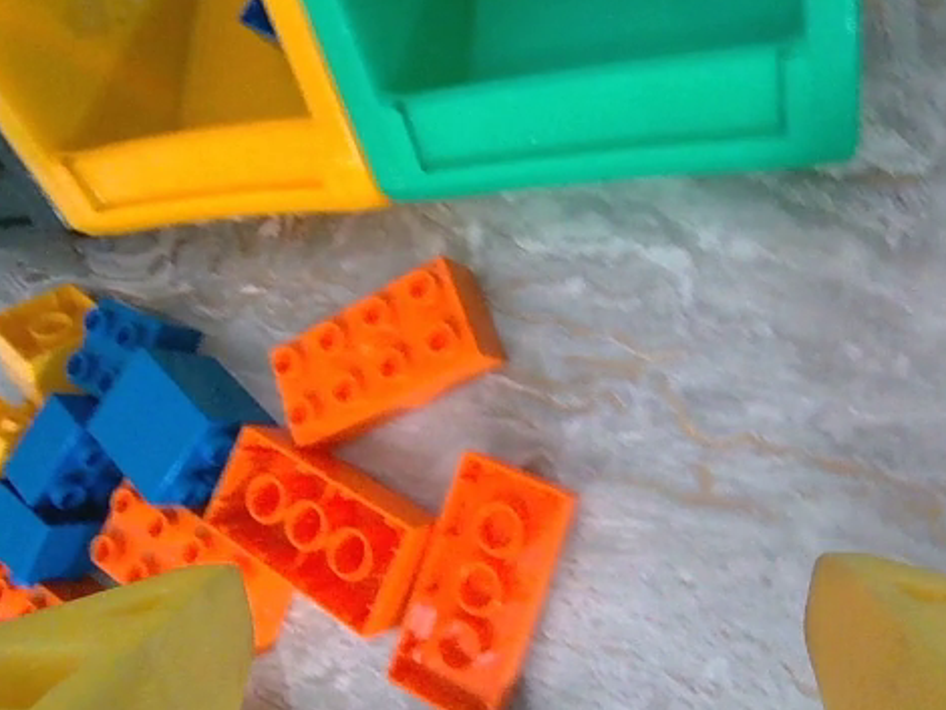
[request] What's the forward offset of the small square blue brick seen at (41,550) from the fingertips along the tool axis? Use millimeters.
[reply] 117 millimeters more.
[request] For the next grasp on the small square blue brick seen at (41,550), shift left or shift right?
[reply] From what I can see, left.
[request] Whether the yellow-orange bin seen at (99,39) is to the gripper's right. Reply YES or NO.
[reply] NO.
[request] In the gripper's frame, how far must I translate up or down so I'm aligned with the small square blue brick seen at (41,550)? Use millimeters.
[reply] It's 101 millimeters down in the gripper's frame.
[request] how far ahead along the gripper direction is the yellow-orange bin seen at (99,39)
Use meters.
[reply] Approx. 0.205 meters.
